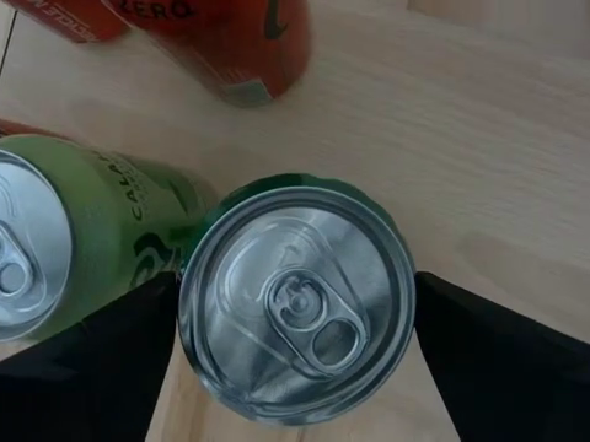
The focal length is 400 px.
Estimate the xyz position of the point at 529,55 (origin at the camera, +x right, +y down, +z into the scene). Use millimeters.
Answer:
(113, -81, 203)

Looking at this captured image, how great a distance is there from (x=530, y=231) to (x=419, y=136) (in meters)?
0.071

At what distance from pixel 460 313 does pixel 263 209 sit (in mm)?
48

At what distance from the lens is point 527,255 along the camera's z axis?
206mm

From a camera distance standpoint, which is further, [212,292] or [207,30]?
[207,30]

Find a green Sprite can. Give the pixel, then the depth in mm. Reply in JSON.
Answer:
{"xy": [295, 308], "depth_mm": 91}

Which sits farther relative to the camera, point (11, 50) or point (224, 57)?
point (11, 50)

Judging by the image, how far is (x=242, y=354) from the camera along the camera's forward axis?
0.299 ft

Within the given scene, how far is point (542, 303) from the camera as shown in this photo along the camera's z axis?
207 millimetres

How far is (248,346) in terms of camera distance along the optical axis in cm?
9.1

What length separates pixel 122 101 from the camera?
0.729 ft

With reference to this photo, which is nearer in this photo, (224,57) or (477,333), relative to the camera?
(477,333)

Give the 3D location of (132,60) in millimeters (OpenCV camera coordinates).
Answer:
(-93, -92, 221)

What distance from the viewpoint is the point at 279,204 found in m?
0.095

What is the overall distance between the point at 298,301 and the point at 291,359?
0.044 feet

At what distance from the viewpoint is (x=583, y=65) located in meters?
0.201

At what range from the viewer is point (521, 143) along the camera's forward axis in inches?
8.06

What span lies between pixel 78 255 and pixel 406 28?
0.619 feet
